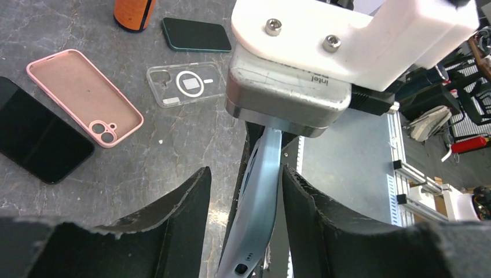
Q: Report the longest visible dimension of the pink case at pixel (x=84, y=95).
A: around 0.159m
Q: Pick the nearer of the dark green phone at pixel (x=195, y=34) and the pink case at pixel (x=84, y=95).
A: the pink case
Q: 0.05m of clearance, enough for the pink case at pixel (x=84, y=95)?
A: nope
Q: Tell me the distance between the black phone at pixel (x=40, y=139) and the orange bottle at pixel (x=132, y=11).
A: around 0.238m
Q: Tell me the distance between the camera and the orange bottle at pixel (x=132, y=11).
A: around 0.404m
